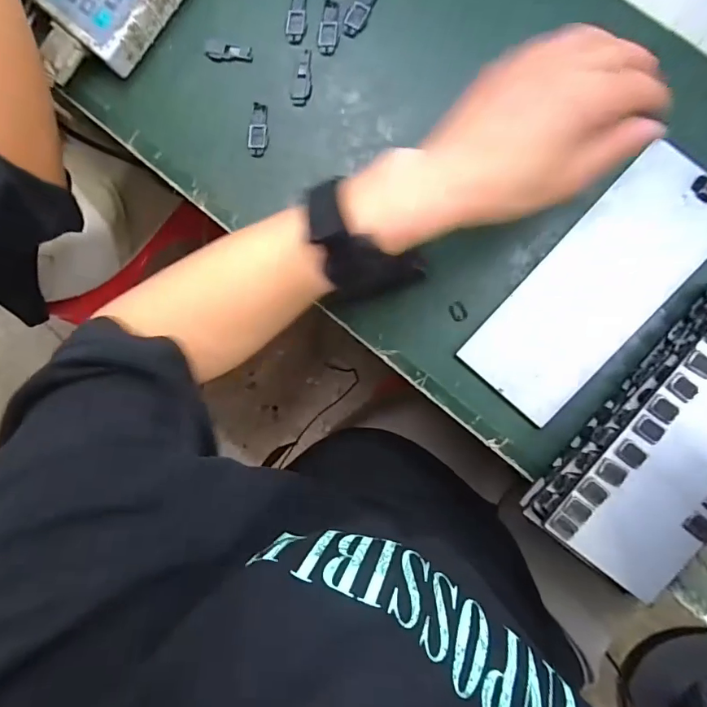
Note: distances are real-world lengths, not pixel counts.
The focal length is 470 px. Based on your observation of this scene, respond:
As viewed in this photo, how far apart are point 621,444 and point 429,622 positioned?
0.555 feet

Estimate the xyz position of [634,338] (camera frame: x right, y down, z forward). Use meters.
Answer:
(0.198, -0.010, 0.344)

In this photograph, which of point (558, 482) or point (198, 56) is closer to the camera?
point (558, 482)

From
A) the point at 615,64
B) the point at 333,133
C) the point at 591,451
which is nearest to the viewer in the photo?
the point at 615,64

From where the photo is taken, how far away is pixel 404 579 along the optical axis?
0.819 ft

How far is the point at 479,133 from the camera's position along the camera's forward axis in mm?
254

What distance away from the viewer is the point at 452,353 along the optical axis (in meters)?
0.358

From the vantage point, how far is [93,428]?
0.228 m

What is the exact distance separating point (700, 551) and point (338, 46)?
433 millimetres

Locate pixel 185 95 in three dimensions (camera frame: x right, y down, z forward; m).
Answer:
(-0.136, -0.207, 0.383)

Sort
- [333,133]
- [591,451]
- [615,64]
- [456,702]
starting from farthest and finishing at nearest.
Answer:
[333,133] > [591,451] > [615,64] > [456,702]

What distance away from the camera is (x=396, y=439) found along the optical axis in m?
0.516

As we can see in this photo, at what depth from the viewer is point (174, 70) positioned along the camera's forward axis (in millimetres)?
384

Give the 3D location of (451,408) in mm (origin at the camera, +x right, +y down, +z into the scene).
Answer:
(74, 43, 360)

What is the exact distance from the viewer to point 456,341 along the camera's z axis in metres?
0.357

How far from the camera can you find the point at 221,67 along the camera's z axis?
1.241ft

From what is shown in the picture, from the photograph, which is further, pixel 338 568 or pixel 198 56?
pixel 198 56

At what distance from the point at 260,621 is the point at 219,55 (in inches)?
15.72

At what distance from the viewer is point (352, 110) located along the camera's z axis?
36.6 cm

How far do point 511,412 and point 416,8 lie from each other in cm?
30.6

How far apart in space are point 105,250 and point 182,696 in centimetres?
53.8

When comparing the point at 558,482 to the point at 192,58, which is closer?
the point at 558,482

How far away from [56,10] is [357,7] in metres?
0.232
